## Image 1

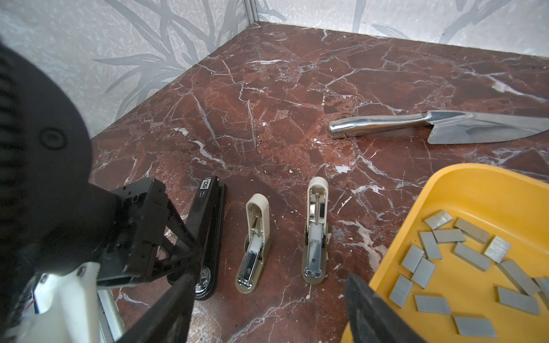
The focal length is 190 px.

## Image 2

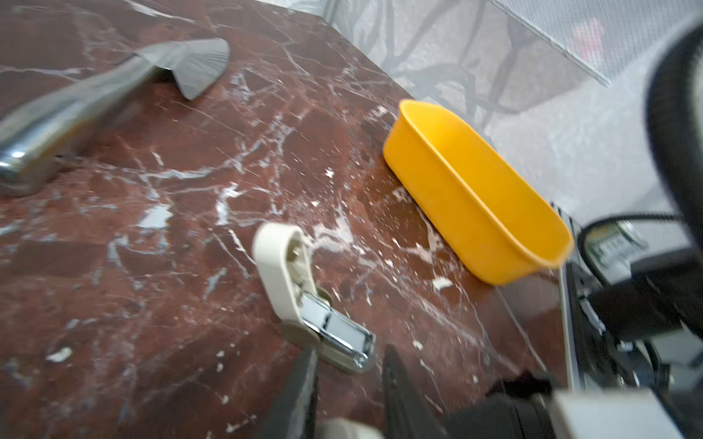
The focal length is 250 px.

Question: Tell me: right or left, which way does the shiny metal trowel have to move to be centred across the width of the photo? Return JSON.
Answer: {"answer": "right"}

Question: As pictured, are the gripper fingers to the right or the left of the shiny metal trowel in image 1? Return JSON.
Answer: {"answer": "left"}

